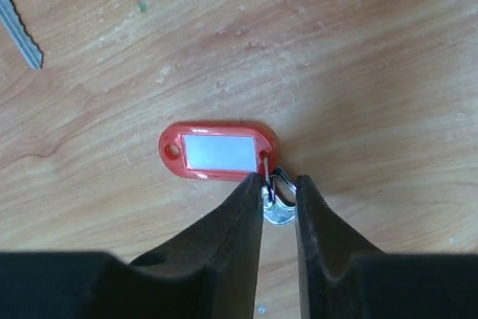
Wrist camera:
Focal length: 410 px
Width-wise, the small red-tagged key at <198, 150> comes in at 0.9 inches.
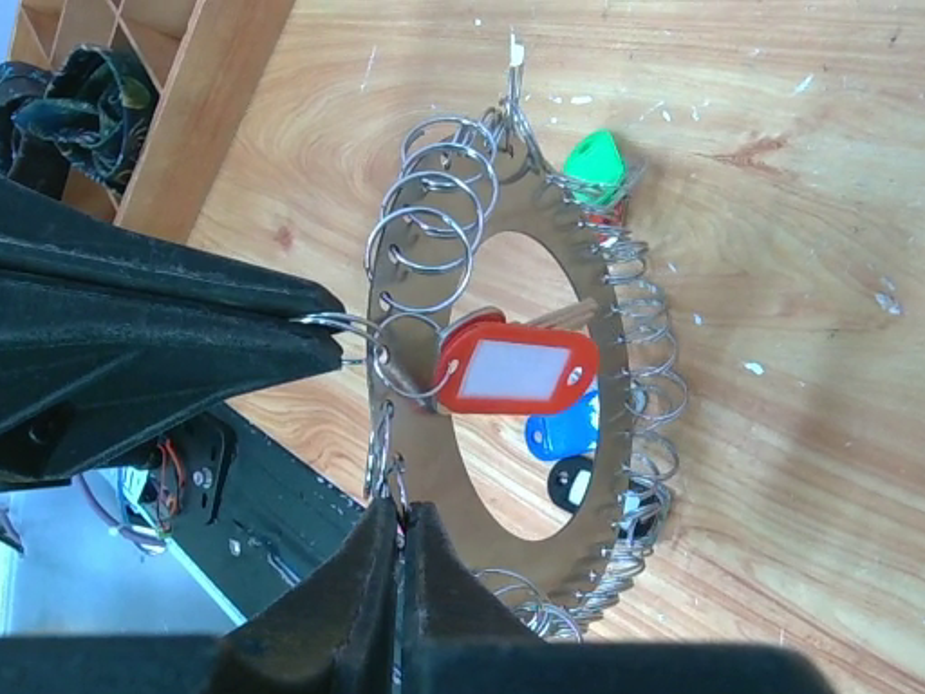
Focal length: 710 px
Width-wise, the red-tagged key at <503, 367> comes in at 1.0 inches.
